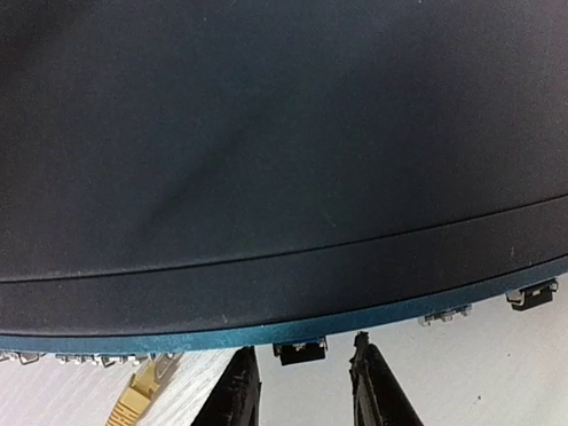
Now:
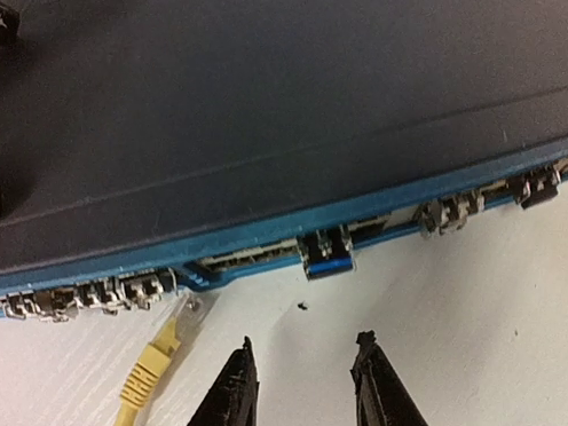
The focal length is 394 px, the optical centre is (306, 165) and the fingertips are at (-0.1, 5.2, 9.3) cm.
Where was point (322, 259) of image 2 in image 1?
[295, 353]
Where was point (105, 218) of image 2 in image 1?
[76, 300]
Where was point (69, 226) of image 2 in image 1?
[40, 300]
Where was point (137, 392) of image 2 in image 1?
[122, 425]
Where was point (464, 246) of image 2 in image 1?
[443, 327]
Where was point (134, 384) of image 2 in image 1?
[118, 418]
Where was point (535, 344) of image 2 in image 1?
[495, 407]
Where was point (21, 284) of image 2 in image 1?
out of view
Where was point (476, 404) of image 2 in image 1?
out of view
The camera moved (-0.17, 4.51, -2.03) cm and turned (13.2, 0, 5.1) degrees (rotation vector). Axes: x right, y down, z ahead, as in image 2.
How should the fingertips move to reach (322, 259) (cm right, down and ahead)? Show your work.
In image 1: (295, 353)
Lens distortion: significant, but it mostly cancels in the depth
With the camera's turn undone = (295, 353) rotated by (-13.2, 0, -5.1) degrees = (317, 481)
Shift in y = 481 - 259 = 222 px
Pixels from centre = 481 - 165 = 316 px
Depth = (focal length · move down - pixels from centre · move ahead) / shift = (394 · 4.51 - 316 · (-2.03)) / 222 = (1776.94 - (-641.48)) / 222 = 2418.42 / 222 = 10.9 cm
Right of the camera = (x - centre x) · depth / focal length = (322 - 306) · 10.9 / 394 = 0.4 cm
Down from the camera = (y - centre y) · depth / focal length = (259 - 165) · 10.9 / 394 = 2.6 cm
Offset = (right, down, depth) - fingertips = (0.4, 2.6, 10.9) - (-0.1, 5.2, 9.3) = (0.5, -2.6, 1.6) cm
Would closing now pinch that exact spot? no
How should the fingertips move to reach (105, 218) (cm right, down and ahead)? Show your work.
In image 1: (76, 300)
Lens distortion: too large to triangulate
Depth ≈ 9.6 cm
Right of the camera ≈ -5.4 cm
Down from the camera ≈ 1.4 cm
Offset = (right, down, depth) - fingertips = (-5.4, 1.4, 9.6) - (-0.1, 5.2, 9.3) = (-5.3, -3.8, 0.3) cm
Would closing now pinch that exact spot? no
